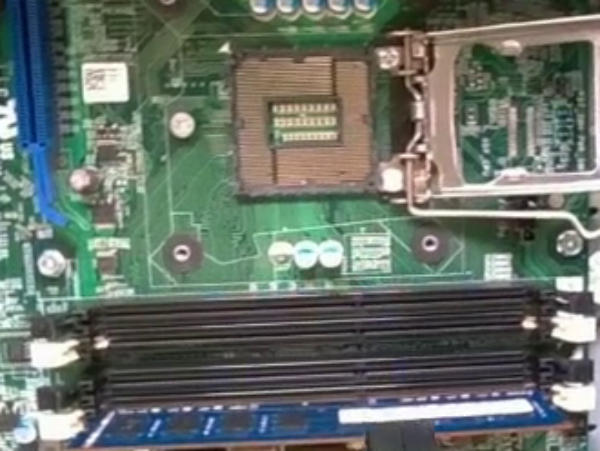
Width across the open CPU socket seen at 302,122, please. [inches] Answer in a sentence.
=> The physical width of the open CPU socket seen at 302,122 comes out to 1.5 in.
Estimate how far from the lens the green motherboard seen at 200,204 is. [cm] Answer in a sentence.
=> Measured from the camera, the green motherboard seen at 200,204 is 21.6 cm away.
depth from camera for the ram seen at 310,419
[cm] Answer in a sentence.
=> Measured from the camera, the ram seen at 310,419 is 20.4 cm away.
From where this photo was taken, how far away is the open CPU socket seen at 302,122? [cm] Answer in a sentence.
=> Relative to the camera, the open CPU socket seen at 302,122 sits at a depth of 21.4 cm.
